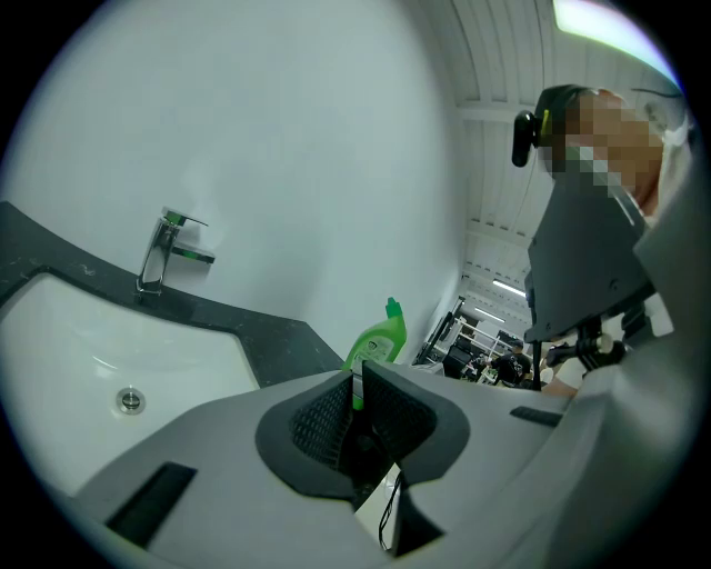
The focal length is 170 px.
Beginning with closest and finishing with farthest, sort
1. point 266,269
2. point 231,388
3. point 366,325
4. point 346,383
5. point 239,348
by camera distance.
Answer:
point 346,383 → point 231,388 → point 239,348 → point 266,269 → point 366,325

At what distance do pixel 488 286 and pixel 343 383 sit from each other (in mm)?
5078

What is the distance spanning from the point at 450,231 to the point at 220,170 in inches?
76.19

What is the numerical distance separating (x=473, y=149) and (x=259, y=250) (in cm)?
209.6

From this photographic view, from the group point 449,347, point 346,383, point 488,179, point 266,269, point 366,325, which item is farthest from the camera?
point 449,347

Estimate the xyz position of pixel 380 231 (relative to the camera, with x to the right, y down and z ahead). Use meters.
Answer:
(0.111, -0.240, 0.764)

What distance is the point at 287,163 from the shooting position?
0.366 meters

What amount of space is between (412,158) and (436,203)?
19.82 inches

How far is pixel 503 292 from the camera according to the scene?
11.680 feet

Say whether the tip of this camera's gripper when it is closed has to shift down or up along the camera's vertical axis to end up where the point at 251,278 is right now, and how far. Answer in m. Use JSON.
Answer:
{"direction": "up", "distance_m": 0.065}

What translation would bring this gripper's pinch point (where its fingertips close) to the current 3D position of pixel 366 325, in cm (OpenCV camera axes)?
(4.9, 20.6, 89.3)

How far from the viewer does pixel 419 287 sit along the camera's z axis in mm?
1483

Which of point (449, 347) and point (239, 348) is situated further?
point (449, 347)

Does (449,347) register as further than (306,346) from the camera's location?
Yes

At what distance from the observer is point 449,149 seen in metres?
0.975

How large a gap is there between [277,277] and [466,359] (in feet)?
11.744

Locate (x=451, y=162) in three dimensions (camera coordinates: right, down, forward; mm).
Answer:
(765, -969, 1078)

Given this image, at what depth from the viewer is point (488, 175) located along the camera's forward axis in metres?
1.394

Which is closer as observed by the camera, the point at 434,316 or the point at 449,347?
the point at 434,316

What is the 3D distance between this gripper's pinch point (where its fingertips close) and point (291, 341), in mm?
382

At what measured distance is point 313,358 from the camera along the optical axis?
1.339 feet

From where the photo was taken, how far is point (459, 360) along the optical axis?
2736 mm

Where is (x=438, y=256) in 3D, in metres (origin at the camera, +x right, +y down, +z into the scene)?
(0.826, -0.269, 1.593)

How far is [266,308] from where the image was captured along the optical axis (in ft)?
1.594

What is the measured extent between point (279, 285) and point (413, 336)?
6.728 feet

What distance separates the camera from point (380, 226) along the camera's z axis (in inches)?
29.39

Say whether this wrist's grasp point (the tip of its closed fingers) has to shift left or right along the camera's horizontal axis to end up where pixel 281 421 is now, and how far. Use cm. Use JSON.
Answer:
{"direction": "left", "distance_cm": 3.7}
